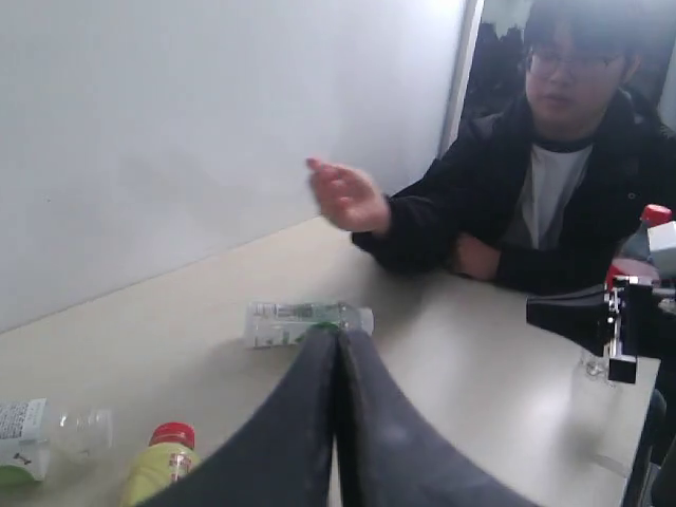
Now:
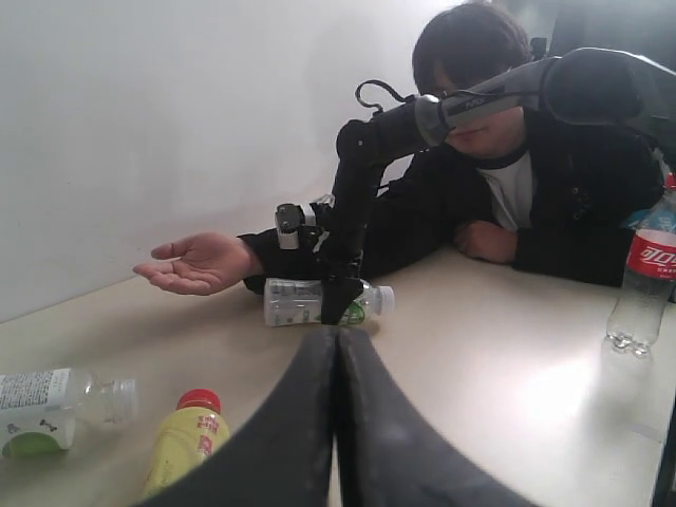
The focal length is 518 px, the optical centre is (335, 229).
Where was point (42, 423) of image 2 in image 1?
[17, 456]
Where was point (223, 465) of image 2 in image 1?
on the gripper
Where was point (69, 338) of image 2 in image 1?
[48, 360]
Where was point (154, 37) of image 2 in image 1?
[138, 57]
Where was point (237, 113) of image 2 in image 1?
[222, 129]
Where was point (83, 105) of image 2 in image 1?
[65, 126]
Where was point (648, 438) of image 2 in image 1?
[611, 472]
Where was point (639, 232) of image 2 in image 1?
[614, 261]
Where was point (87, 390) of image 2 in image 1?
[62, 422]
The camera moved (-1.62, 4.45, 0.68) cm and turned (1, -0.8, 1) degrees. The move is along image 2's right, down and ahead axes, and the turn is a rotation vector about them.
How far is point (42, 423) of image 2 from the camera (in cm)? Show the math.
Match in image 1: (17, 456)
Lens distortion: small
Corrected for the turn = (17, 456) rotated by (-1, 0.8, -1) degrees = (28, 470)
Parallax in y = 470 - 423 = 47 px
Pixels from centre = 470 - 229 = 241 px
Depth = (focal length · move down - pixels from centre · move ahead) / parallax = (518 · 4.45 - 241 · 0.68) / 47 = (2305.1 - 163.88) / 47 = 2141.22 / 47 = 45.6 cm
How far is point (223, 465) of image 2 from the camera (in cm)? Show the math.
Match in image 1: it moves with the camera, so can't triangulate
Estimated depth ≈ 6.6 cm
